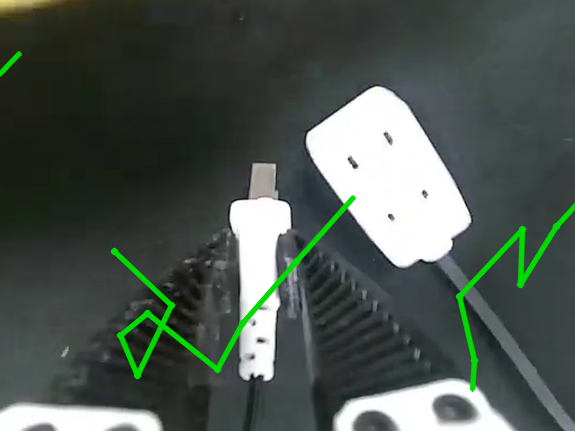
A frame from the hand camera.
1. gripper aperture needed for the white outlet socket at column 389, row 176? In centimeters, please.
It measures about 3.2cm.
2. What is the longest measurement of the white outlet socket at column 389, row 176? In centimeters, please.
Looks like 5.5cm.
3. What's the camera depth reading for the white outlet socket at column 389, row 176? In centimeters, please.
Around 14.5cm.
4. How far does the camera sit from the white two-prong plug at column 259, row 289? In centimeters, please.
It's roughly 12.5cm from the lens.
